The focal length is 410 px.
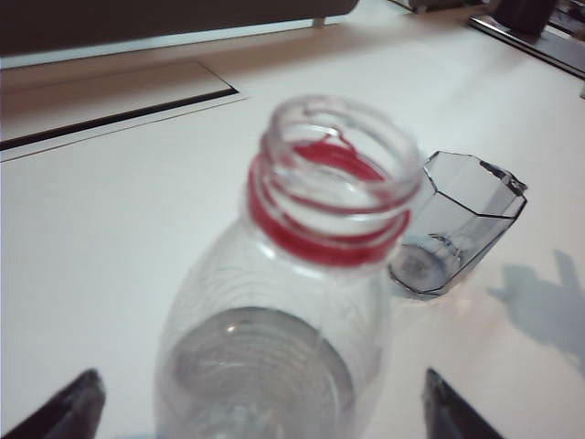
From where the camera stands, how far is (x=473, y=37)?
1.012 metres

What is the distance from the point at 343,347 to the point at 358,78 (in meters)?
0.497

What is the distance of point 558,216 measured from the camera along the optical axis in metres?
0.503

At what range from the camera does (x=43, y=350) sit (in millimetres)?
254

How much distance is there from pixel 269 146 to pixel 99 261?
0.227 meters

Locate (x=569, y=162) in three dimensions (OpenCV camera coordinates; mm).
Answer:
(404, -87, 625)

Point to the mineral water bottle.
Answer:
[293,301]

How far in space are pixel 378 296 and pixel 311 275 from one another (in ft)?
0.193

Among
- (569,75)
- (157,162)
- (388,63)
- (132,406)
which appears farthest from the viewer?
(569,75)

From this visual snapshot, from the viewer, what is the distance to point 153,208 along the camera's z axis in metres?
0.361

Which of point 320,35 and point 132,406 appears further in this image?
point 320,35

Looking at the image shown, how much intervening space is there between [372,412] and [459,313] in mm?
127

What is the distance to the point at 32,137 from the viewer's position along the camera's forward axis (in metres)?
0.392

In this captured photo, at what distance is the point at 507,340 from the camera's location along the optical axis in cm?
34.3

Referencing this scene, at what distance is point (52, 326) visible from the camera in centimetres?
26.6

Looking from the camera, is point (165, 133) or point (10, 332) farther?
point (165, 133)

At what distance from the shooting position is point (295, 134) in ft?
1.650

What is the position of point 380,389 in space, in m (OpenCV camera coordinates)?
(0.055, 0.115, 0.285)
